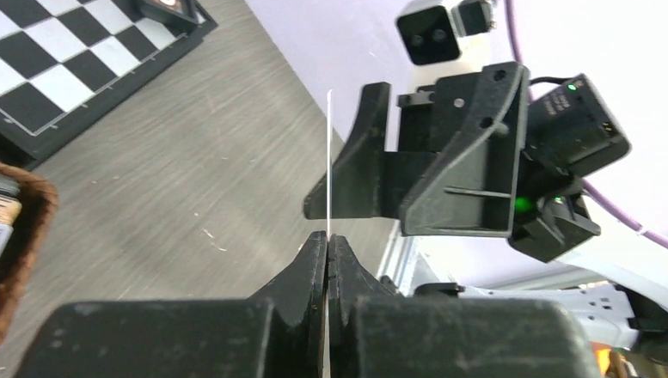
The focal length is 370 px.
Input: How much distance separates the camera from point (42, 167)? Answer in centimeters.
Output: 32.4 cm
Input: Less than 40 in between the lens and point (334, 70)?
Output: yep
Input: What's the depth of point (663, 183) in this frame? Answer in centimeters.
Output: 59.8 cm
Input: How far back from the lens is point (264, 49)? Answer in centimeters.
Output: 65.6 cm
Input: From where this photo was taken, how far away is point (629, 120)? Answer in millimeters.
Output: 573 mm
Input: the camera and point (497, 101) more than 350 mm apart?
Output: nope
